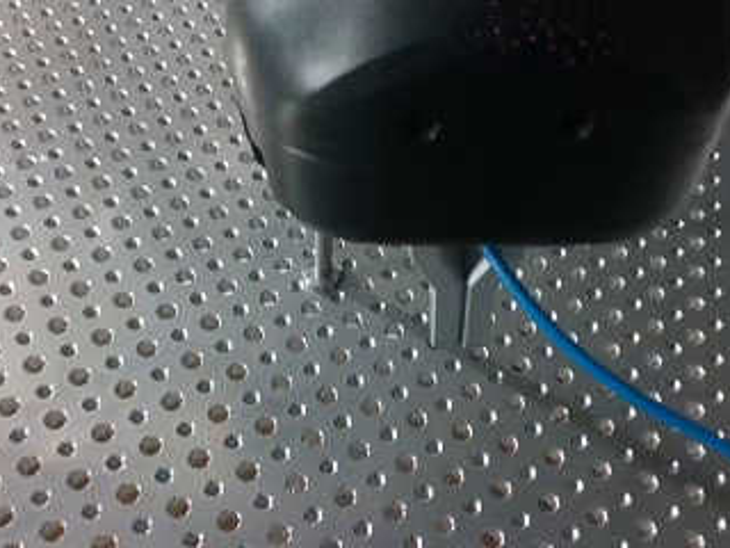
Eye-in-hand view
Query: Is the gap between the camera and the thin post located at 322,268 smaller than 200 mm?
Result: Nope
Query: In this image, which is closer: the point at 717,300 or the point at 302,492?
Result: point at 302,492
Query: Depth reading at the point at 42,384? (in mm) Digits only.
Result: 295
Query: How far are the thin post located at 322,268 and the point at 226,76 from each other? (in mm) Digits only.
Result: 149
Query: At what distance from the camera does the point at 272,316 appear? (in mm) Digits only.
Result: 320
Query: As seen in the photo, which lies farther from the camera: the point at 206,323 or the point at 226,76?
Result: point at 226,76
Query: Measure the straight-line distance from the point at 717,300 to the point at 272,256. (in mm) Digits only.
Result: 222
